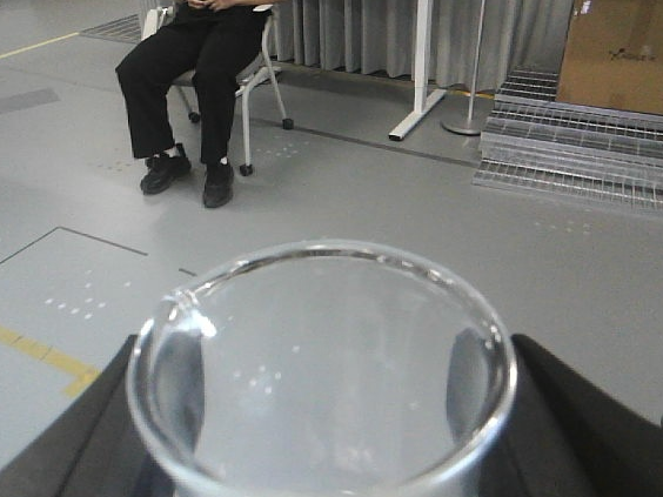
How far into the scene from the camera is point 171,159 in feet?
7.634

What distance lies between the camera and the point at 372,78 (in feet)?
10.869

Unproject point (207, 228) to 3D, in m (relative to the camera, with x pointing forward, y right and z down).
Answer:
(2.078, -0.446, -0.073)

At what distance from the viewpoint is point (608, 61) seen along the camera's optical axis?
2.270 metres

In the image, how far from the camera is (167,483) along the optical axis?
0.335 ft

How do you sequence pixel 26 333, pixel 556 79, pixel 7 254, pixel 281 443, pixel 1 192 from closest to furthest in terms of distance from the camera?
pixel 281 443 → pixel 26 333 → pixel 7 254 → pixel 1 192 → pixel 556 79

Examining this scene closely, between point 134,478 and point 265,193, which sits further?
point 265,193

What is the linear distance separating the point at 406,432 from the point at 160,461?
0.049 m

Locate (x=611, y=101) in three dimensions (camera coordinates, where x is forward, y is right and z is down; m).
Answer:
(2.348, 1.135, -0.597)

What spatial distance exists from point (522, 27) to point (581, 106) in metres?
0.735

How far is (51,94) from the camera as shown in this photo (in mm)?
3287

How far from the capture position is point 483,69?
3038 millimetres

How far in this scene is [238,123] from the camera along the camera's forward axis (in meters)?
2.835

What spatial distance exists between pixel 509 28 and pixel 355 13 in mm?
853

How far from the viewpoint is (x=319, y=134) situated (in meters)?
2.748

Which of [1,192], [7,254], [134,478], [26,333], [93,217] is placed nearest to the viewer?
[134,478]

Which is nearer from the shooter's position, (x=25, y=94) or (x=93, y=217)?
(x=93, y=217)

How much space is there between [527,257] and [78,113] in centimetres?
238.7

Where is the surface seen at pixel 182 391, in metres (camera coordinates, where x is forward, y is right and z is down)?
(0.109, -0.028, 0.027)

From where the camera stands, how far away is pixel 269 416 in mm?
118

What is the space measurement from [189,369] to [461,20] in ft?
10.433

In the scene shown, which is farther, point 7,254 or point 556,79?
point 556,79

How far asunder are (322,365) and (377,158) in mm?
2437
